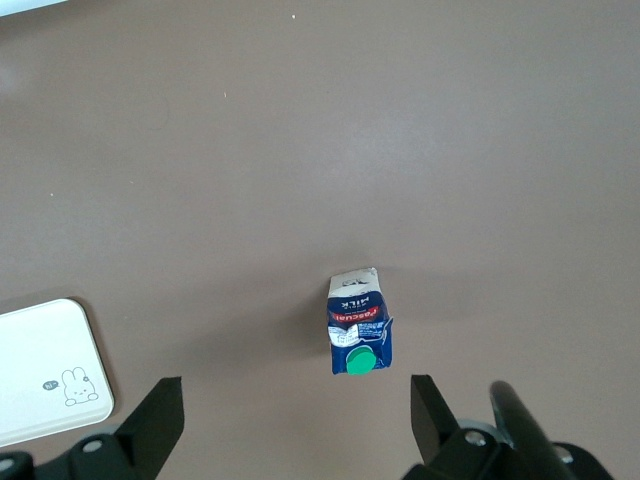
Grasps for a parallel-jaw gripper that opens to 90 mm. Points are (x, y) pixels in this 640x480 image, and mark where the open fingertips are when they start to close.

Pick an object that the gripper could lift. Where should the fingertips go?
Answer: [[322, 336], [399, 329]]

